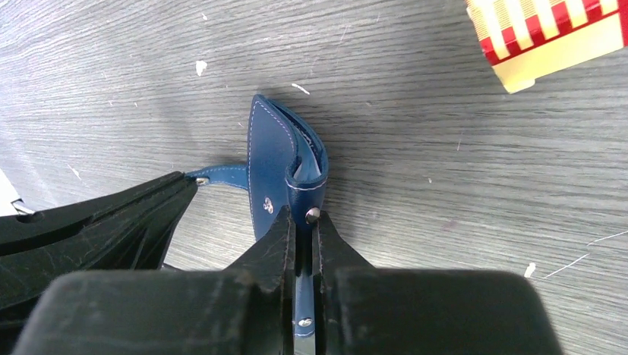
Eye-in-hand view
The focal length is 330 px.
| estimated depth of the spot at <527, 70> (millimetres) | 88 |
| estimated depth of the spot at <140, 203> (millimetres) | 178 |
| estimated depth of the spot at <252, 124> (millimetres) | 165 |
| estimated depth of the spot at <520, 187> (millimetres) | 121 |
